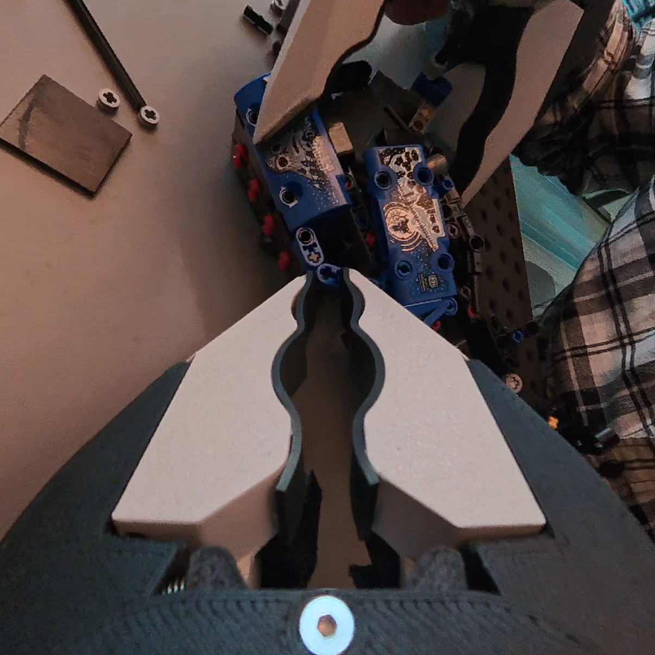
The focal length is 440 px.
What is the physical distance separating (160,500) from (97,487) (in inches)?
0.42

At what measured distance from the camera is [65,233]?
0.484 feet

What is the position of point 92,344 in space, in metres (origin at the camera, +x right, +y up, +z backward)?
(-0.078, -0.006, -0.145)

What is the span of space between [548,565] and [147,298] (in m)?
0.14

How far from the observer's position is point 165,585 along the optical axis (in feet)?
0.19

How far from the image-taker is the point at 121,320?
0.499 feet

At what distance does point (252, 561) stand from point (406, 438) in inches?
4.59

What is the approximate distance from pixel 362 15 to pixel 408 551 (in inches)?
5.87

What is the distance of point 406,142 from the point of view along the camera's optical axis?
16.8 centimetres

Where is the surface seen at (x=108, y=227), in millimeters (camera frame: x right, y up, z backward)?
(-78, 36, -157)

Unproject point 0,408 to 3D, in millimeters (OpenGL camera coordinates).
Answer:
(-93, -23, -126)

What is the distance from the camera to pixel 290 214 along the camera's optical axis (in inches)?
6.11

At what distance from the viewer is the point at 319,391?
0.655 feet

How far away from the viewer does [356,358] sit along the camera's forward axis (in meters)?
0.11

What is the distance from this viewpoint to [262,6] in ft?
0.78

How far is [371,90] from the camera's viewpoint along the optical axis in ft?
0.57
